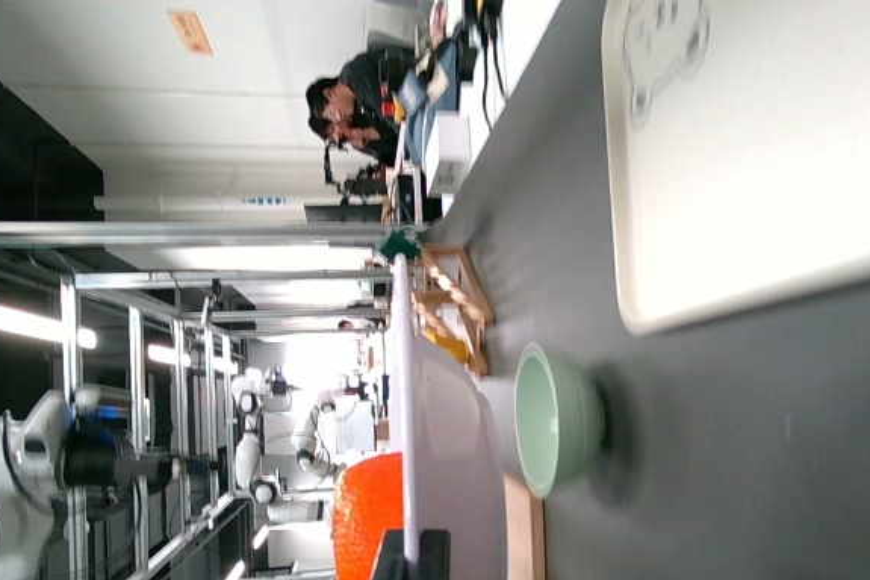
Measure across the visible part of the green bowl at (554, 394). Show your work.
Real size ≈ 11.2 cm
Opposite edges: (556, 353), (563, 483)
Size in the image = √((563 − 556)² + (483 − 353)²) = 130 px
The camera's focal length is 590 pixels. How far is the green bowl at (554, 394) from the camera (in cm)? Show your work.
Depth = focal length × real size ÷ size in the image = 590 × 11.2 ÷ 130 = 50.8 cm
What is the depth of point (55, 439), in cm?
67.9
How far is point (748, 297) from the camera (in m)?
0.316
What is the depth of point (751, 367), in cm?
32.3
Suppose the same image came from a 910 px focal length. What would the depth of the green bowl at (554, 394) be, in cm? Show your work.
Depth = focal length × real size ÷ size in the image = 910 × 11.2 ÷ 130 = 78.4 cm
